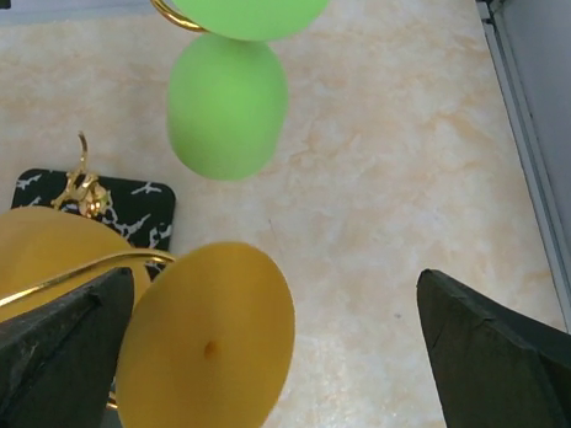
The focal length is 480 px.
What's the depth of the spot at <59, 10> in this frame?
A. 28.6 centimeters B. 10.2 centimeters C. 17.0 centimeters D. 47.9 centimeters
D
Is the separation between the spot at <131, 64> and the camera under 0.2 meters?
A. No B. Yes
A
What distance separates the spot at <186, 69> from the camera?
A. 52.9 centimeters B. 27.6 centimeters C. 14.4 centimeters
B
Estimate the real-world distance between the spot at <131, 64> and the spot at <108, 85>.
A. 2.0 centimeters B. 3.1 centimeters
B
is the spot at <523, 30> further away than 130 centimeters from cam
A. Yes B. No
B
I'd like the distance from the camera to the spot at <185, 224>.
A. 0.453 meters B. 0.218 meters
A
